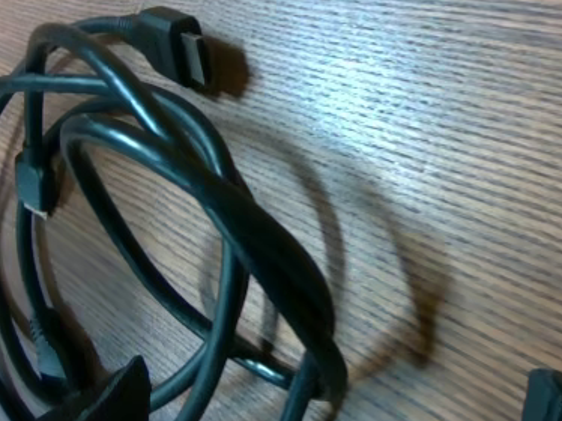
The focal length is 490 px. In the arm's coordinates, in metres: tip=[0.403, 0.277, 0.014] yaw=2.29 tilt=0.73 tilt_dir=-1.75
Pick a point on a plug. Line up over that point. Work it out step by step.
Plug: at (166, 39)
Going straight down, the gripper lands at: (393, 371)
Offset right in the image ≈ -0.066 m
Offset up in the image ≈ 0.091 m
Image right, in the arm's axes = (cos(yaw), sin(yaw)) = (cos(2.29), sin(2.29)) = (-0.659, 0.752)
Image up, in the arm's axes = (-sin(yaw), cos(yaw)) = (-0.752, -0.659)
Move = offset right × image right + offset up × image up = -0.066 × (-0.659, 0.752) + 0.091 × (-0.752, -0.659) = (-0.025, -0.110) m
Goal = tip + move = (0.403, 0.277) + (-0.025, -0.110) = (0.378, 0.167) m
Distance to move = √((-0.025)² + (-0.110)²) = 0.113 m
Lined up to begin with (within 0.02 m)? 0.113 ≥ 0.02, so no
